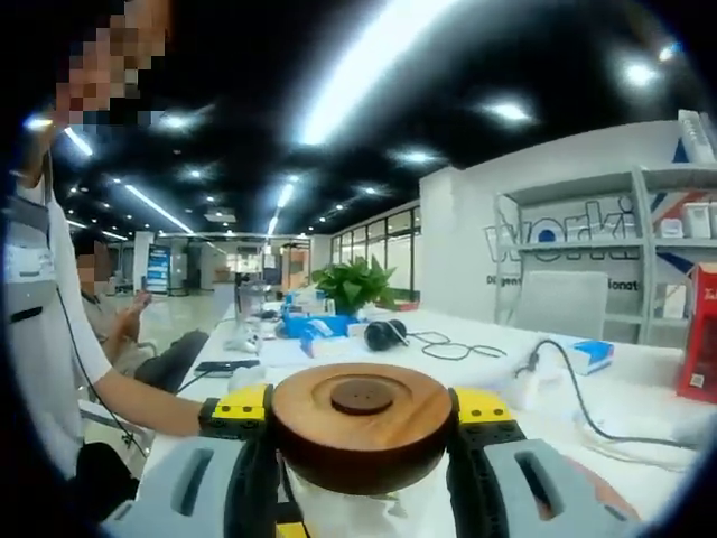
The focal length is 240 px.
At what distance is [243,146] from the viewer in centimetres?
252.5

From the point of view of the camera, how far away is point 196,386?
33.7cm

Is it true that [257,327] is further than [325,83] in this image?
No

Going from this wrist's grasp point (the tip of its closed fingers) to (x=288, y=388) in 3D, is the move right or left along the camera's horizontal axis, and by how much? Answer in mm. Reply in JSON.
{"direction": "left", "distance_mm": 46}

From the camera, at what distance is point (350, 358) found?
61.9 cm

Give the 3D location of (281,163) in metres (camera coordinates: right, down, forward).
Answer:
(-1.318, -1.709, 3.110)

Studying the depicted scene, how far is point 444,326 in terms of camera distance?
101.9 centimetres

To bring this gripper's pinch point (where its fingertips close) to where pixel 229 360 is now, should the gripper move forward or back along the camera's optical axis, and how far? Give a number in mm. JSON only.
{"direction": "forward", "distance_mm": 378}

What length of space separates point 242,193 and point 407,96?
3.552m

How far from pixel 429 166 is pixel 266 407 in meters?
3.772

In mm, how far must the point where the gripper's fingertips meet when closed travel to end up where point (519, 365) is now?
347

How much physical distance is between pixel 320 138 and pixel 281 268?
3.280m

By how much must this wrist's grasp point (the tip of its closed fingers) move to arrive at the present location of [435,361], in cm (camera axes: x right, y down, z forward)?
(16.6, 17.3, 46.6)

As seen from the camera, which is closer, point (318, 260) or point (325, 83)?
point (325, 83)

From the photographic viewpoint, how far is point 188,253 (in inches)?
184.23

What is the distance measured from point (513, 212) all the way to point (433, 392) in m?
2.920

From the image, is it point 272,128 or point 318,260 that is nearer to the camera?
point 272,128

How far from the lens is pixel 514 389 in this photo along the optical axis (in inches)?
12.81

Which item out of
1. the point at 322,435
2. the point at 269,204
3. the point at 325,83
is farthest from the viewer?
the point at 269,204

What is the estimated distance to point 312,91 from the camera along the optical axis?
172.2cm

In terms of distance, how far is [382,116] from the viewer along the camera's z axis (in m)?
2.187

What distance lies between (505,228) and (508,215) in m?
0.161

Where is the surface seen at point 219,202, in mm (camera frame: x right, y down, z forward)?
(-3261, -1613, 4221)

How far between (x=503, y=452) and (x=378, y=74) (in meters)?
2.379

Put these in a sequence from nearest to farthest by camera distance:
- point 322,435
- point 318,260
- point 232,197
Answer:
point 322,435
point 232,197
point 318,260

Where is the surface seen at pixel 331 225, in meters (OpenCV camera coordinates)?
(-0.917, -1.215, 5.551)

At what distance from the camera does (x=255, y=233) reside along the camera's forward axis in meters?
5.246
